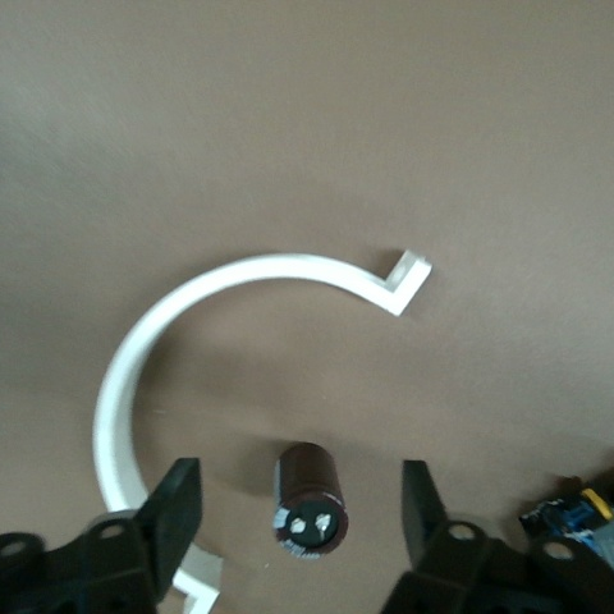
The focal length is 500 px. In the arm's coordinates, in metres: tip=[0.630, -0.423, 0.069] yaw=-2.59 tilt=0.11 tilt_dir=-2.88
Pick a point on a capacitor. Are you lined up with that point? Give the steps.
Capacitor: pixel (310, 499)
Where the gripper would land: (293, 426)
Error right in the image: about 0.004 m
Error up in the image: about -0.014 m
Image right, in the arm's axes = (cos(yaw), sin(yaw)) = (cos(-2.59), sin(-2.59)) = (-0.852, -0.524)
Image up, in the arm's axes = (-sin(yaw), cos(yaw)) = (0.524, -0.852)
Move = error right * image right + error up * image up = 0.004 * (-0.852, -0.524) + (-0.014) * (0.524, -0.852) = (-0.011, 0.010) m
Target = tip + move = (0.630, -0.423) + (-0.011, 0.010) = (0.619, -0.413) m
Length of the move = sqrt((-0.011)^2 + 0.010^2) = 0.015 m
Lined up (within 0.02 m)? 0.015 < 0.02, so yes
